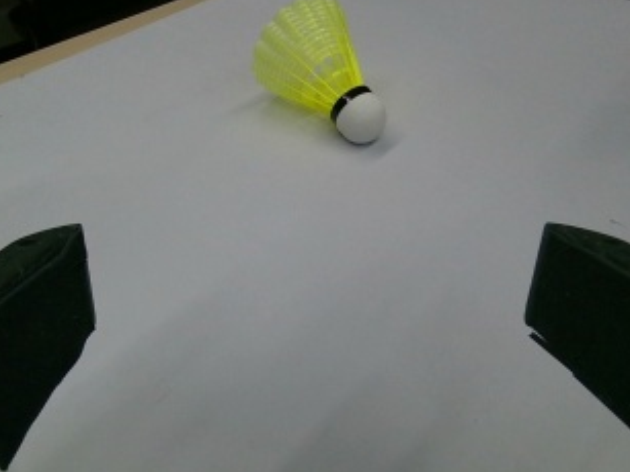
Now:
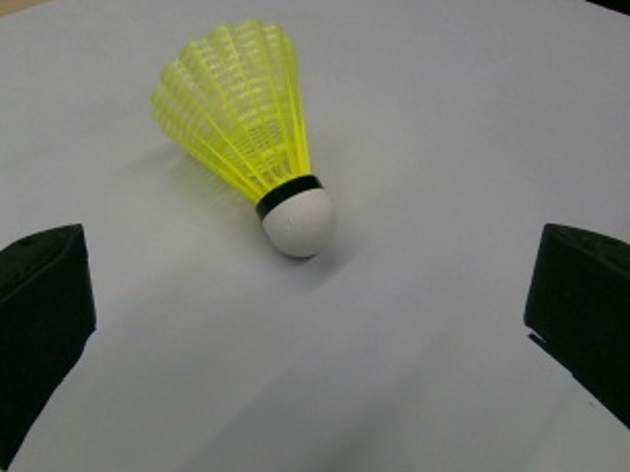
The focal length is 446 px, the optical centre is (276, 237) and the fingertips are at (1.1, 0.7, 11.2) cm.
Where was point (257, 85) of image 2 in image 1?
[326, 32]
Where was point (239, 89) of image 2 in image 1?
[314, 34]
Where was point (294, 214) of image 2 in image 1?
[355, 110]
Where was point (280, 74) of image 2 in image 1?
[339, 26]
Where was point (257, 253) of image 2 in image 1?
[331, 146]
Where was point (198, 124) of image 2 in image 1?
[288, 62]
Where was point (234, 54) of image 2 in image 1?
[310, 14]
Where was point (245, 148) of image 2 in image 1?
[321, 72]
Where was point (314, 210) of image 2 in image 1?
[368, 106]
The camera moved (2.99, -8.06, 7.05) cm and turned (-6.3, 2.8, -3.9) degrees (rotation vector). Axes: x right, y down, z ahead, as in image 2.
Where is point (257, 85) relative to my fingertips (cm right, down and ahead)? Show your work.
Match in image 1: (326, 32)
Lens distortion: small
With the camera's turn undone = (326, 32) rotated by (6.3, -2.8, 3.9) degrees = (323, -26)
Disparity in y = -26 - 85 = -111 px
Pixels from centre = -26 - 237 = -263 px
Depth = (focal length · move down - pixels from centre · move ahead) / disparity = (446 · (-8.06) - (-263) · 7.05) / (-111) = (-3594.76 - (-1854.15)) / (-111) = -1740.61 / (-111) = 15.7 cm
Right of the camera = (x - centre x) · depth / focal length = (257 - 276) · 15.7 / 446 = -0.7 cm
Down from the camera = (y - centre y) · depth / focal length = (85 - 237) · 15.7 / 446 = -5.4 cm
From the fingertips = (right, down, depth) - fingertips = (-0.7, -5.4, 15.7) - (1.1, 0.7, 11.2) = (-1.8, -6.1, 4.5) cm
Is that point where the fingertips would close? no
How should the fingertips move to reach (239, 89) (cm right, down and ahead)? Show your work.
Match in image 1: (314, 34)
Lens distortion: small
With the camera's turn undone = (314, 34) rotated by (6.3, -2.8, 3.9) degrees = (310, -25)
Disparity in y = -25 - 89 = -114 px
Pixels from centre = -25 - 237 = -262 px
Depth = (focal length · move down - pixels from centre · move ahead) / disparity = (446 · (-8.06) - (-262) · 7.05) / (-114) = (-3594.76 - (-1847.1)) / (-114) = -1747.66 / (-114) = 15.3 cm
Right of the camera = (x - centre x) · depth / focal length = (239 - 276) · 15.3 / 446 = -1.3 cm
Down from the camera = (y - centre y) · depth / focal length = (89 - 237) · 15.3 / 446 = -5.1 cm
From the fingertips = (right, down, depth) - fingertips = (-1.3, -5.1, 15.3) - (1.1, 0.7, 11.2) = (-2.4, -5.8, 4.1) cm
Is that point where the fingertips would close? no
